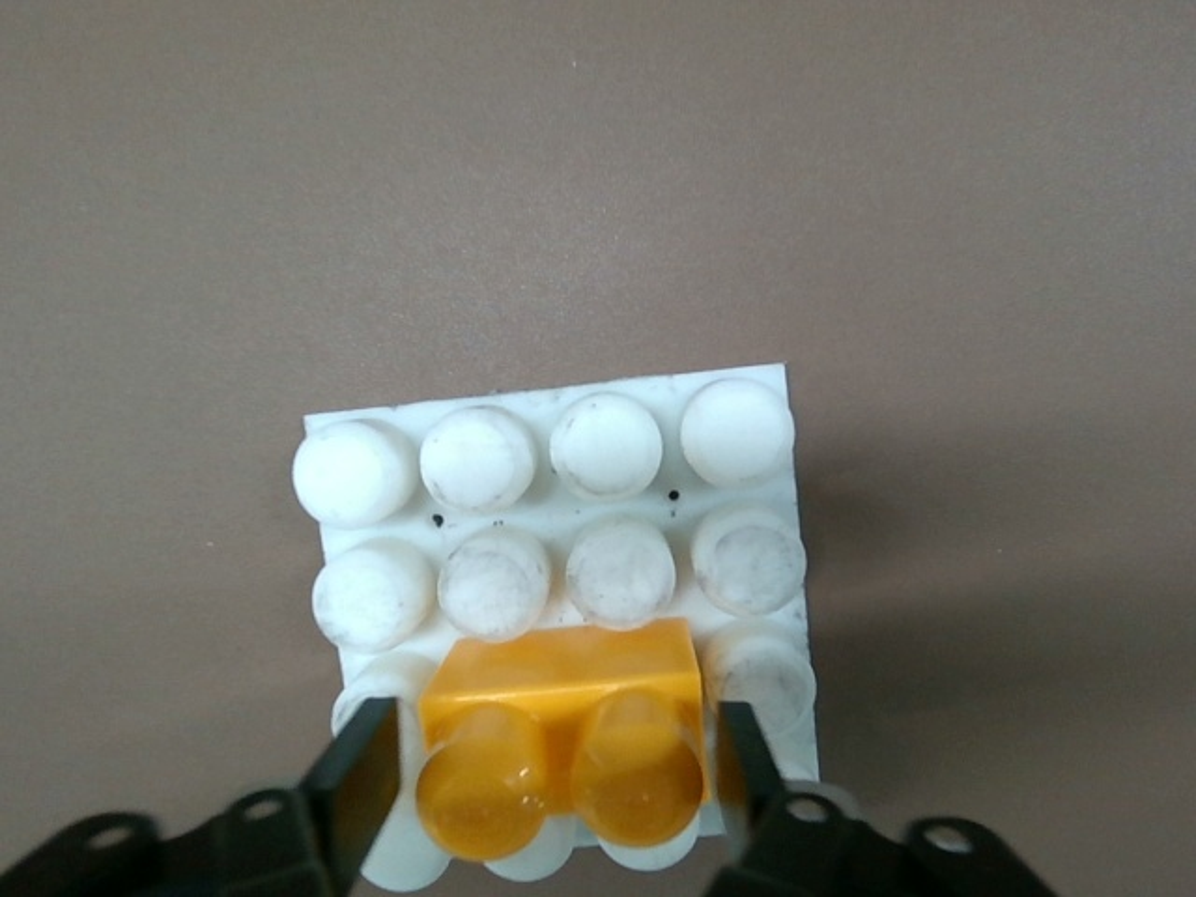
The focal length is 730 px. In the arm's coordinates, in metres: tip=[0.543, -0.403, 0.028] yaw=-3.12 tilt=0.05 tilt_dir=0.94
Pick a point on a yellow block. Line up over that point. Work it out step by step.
Yellow block: at (554, 720)
Going straight down, the gripper lands at: (558, 730)
Gap right in the picture ≈ 0.000 m
Gap up in the picture ≈ 0.007 m
Picture right, in the arm's axes = (cos(yaw), sin(yaw)) = (cos(-3.12), sin(-3.12)) = (-1.000, -0.022)
Picture up, in the arm's axes = (-sin(yaw), cos(yaw)) = (0.022, -1.000)
Move = gap right · picture right + gap up · picture up = 0.000 · (-1.000, -0.022) + 0.007 · (0.022, -1.000) = (0.000, -0.007) m
Target = tip + move = (0.543, -0.403) + (0.000, -0.007) = (0.543, -0.410) m
Length of the move = √(0.000² + (-0.007)²) = 0.007 m
Lined up already (within 0.02 m)? 0.007 < 0.02, so yes
